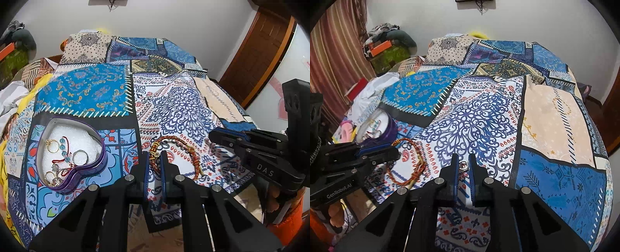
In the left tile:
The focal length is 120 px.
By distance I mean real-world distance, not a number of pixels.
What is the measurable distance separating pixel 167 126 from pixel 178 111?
0.036 metres

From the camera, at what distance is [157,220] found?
0.080m

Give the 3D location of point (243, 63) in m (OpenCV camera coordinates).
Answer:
(1.433, -0.994, 1.339)

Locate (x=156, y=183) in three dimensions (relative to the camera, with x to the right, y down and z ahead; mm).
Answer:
(1, 60, 111)

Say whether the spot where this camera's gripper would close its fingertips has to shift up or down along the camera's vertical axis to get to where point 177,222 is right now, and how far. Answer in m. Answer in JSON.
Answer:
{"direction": "down", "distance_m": 0.054}

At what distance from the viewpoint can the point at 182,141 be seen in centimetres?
15.1

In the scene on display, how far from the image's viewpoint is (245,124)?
251 millimetres

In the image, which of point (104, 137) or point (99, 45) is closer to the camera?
point (104, 137)

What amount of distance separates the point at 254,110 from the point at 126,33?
1.641 metres

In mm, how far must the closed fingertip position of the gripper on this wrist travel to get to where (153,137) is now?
31

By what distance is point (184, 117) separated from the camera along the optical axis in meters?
0.181

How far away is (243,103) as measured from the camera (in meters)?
1.025

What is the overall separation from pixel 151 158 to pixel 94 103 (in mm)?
156

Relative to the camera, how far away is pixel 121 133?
0.182 m

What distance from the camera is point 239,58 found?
1.405m

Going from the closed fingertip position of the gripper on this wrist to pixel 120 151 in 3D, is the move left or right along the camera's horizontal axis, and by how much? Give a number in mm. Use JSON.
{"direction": "left", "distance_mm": 50}

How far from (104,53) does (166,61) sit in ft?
0.924

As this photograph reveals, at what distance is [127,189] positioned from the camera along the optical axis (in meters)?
0.070

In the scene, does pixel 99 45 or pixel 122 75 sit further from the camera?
pixel 99 45

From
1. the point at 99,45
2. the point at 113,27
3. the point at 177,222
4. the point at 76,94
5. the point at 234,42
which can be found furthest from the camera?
the point at 234,42

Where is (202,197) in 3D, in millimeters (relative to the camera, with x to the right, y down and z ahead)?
(31, 47, 62)

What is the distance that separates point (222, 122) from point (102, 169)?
0.723 feet

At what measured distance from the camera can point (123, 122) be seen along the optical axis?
198 millimetres

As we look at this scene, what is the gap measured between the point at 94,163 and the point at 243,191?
0.612 feet

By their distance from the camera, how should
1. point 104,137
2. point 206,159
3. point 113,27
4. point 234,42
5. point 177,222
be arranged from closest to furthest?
point 177,222 < point 206,159 < point 104,137 < point 113,27 < point 234,42

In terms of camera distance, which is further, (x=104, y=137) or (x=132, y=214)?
(x=104, y=137)

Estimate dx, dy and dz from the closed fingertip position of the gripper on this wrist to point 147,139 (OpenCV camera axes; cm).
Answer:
(-1.0, -1.5, 3.2)
